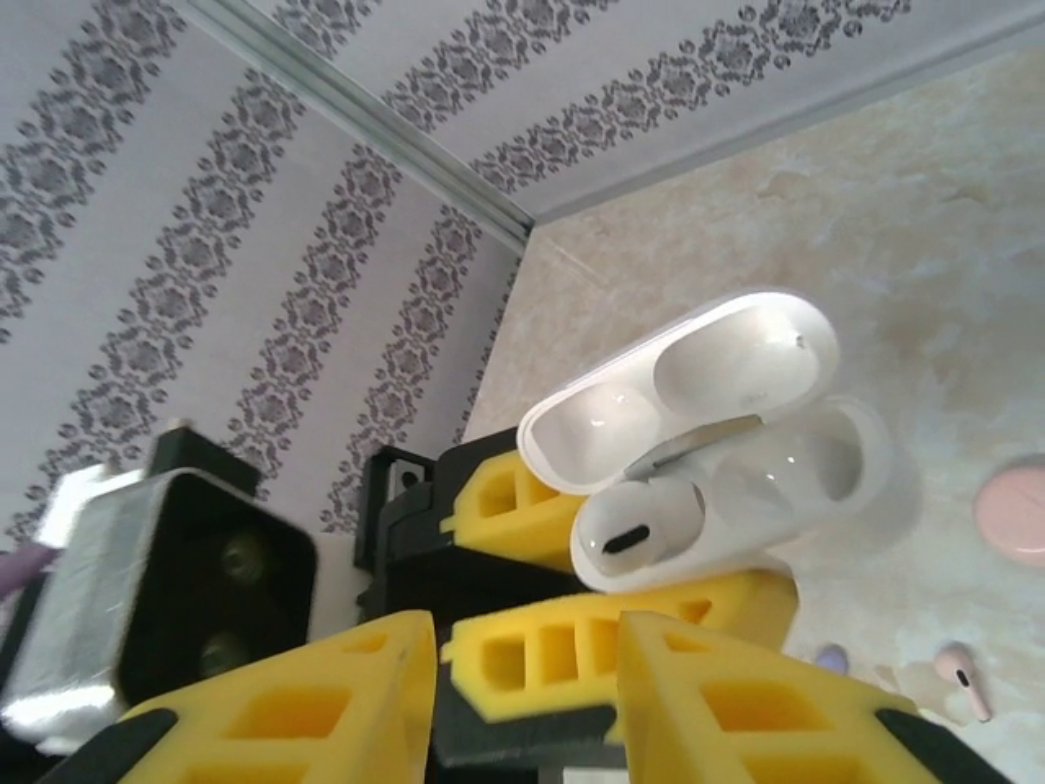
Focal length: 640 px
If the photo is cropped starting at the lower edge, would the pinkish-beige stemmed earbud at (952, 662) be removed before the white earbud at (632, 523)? yes
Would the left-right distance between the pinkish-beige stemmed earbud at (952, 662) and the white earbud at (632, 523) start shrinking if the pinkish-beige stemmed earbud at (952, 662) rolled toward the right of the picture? no
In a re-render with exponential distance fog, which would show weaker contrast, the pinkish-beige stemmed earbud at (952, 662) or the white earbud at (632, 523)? the pinkish-beige stemmed earbud
